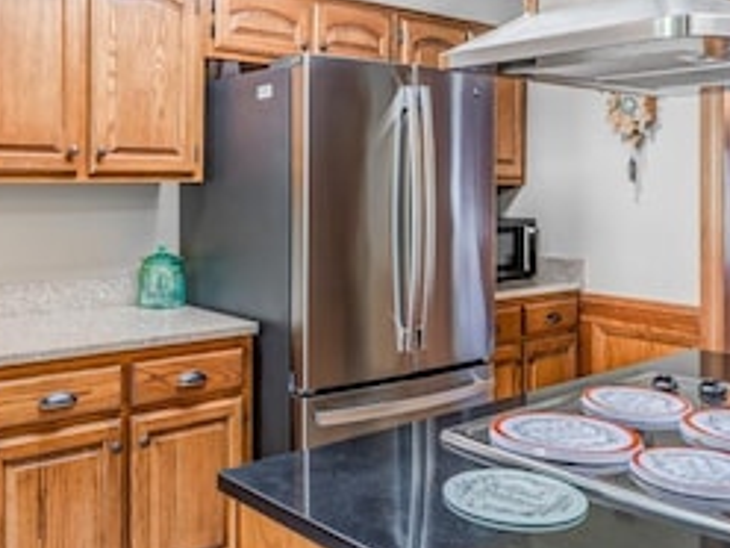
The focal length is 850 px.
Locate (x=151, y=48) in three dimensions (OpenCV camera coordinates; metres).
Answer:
(-0.74, -0.78, 2.82)

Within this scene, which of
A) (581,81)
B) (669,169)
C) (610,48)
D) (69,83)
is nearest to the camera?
(610,48)

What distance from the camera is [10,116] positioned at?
99.0 inches

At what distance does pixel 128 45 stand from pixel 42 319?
973mm

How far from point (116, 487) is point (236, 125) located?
1.25 metres

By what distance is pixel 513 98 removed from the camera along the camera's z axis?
421 cm

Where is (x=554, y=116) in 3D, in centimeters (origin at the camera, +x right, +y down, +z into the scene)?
(93, -80, 430)

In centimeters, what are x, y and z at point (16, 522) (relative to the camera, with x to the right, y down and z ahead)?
(-98, 69, 237)

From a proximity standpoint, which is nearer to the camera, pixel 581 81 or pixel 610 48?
pixel 610 48

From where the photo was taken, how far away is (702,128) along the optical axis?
374cm

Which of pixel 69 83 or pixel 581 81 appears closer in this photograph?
pixel 581 81

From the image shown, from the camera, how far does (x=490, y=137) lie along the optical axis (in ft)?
10.9

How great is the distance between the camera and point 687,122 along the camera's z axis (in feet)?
12.4

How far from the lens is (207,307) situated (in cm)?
310

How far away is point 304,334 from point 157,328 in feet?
1.55

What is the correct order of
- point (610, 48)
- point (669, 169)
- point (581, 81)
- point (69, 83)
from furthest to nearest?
1. point (669, 169)
2. point (69, 83)
3. point (581, 81)
4. point (610, 48)

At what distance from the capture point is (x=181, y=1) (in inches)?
113

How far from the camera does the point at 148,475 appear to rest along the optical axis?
2638 mm

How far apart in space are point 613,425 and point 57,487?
62.0 inches

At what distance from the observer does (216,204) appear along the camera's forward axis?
3037 mm

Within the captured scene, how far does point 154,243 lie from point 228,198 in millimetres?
423

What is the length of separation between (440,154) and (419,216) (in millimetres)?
252
